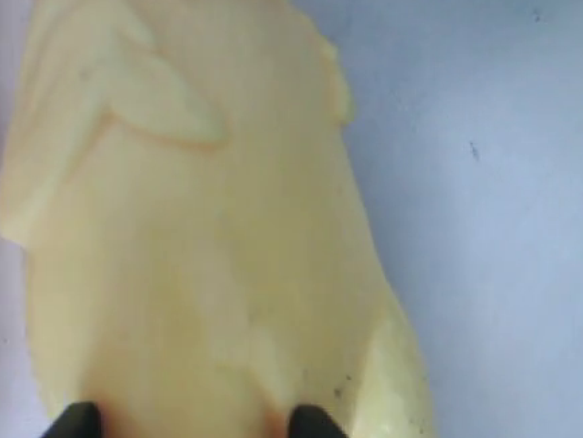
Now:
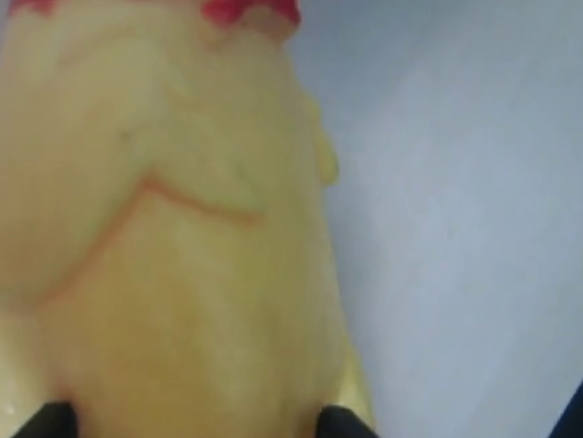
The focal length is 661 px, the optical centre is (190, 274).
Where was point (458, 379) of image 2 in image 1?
out of view
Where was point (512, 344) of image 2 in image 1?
out of view
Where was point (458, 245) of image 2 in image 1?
out of view
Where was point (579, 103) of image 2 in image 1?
out of view
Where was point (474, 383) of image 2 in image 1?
out of view
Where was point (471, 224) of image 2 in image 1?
out of view
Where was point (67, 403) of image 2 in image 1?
on the gripper
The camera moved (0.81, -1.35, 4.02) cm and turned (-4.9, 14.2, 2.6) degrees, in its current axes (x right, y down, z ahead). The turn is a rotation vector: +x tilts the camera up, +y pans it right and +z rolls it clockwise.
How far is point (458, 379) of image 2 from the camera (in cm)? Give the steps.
Match in image 1: out of view, so can't triangulate
Estimated depth ≈ 20.8 cm
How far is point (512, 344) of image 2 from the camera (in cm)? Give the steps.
Match in image 1: out of view, so can't triangulate
Estimated depth ≈ 21.3 cm
